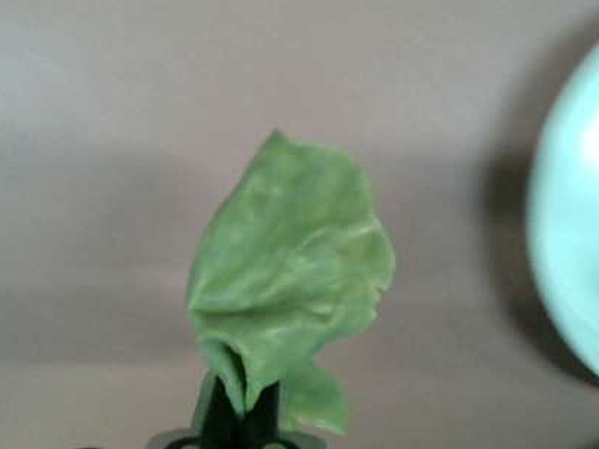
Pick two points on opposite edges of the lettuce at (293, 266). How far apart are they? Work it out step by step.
True size ≈ 6.5 cm
Endpoints: (250, 409), (330, 148)
Size in the image = √((330 − 250)² + (409 − 148)²) = 273 px
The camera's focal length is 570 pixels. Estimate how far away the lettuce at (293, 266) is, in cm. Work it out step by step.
Distance from the camera = focal length × true size / size in the image = 570 × 6.5 / 273 = 13.6 cm
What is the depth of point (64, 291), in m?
0.259
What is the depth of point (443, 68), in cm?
25.7
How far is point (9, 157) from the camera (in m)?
0.251
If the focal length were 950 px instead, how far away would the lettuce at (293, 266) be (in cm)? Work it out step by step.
Distance from the camera = focal length × true size / size in the image = 950 × 6.5 / 273 = 22.6 cm
